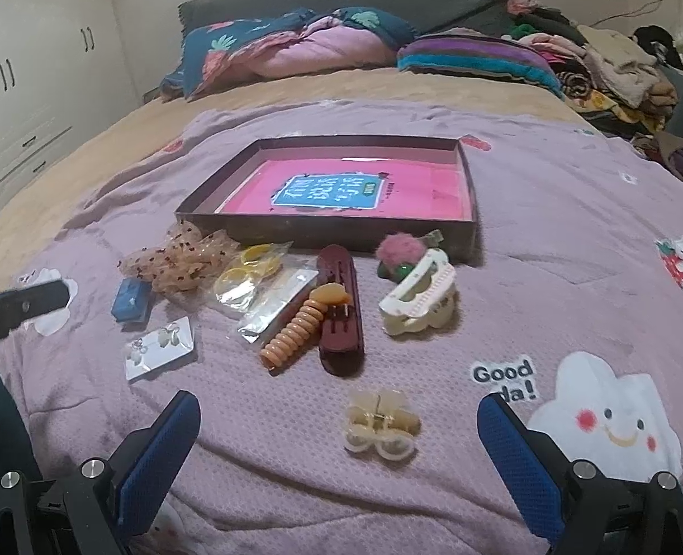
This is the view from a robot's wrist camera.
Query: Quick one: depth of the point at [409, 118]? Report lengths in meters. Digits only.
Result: 0.602
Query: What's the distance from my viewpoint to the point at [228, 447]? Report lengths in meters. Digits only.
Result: 0.188
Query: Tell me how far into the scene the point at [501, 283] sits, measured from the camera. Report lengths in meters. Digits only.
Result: 0.267
